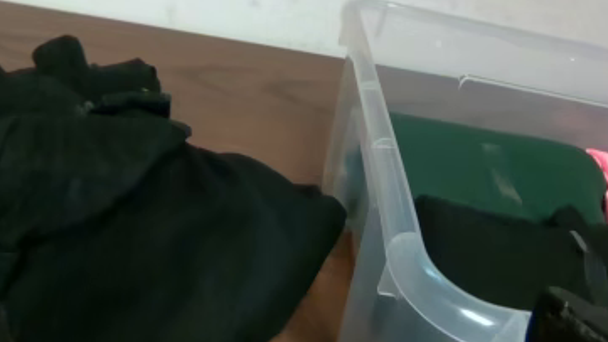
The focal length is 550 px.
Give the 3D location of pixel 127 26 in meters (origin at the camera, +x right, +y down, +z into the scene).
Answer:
(-0.193, -0.157, 0.570)

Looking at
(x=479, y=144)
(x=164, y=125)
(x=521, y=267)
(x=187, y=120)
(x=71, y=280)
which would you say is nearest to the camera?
(x=71, y=280)

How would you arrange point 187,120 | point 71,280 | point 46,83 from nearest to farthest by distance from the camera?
point 71,280
point 46,83
point 187,120

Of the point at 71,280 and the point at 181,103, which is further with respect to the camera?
the point at 181,103

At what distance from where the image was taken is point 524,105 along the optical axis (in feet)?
1.362

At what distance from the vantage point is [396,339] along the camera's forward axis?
0.676 ft

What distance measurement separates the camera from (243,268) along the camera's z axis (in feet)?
0.895

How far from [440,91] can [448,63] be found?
23 mm

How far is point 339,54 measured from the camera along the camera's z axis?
622 millimetres

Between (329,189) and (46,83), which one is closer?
(46,83)

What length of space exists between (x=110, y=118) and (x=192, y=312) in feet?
0.379

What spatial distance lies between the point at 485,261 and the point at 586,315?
189 millimetres

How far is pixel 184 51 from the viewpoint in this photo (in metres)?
0.552

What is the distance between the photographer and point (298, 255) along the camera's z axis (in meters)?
0.293

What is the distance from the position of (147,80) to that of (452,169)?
8.55 inches

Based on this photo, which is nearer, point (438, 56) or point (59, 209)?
point (59, 209)

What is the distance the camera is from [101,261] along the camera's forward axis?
249 mm

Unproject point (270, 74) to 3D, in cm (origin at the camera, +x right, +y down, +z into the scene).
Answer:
(-3.5, -9.9, 55.4)

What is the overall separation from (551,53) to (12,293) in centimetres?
36.4

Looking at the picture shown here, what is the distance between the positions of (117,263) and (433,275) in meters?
0.152

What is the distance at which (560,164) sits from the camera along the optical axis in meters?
0.370

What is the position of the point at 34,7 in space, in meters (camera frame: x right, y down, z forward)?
(-0.290, -0.175, 0.553)

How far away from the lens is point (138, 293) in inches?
9.73
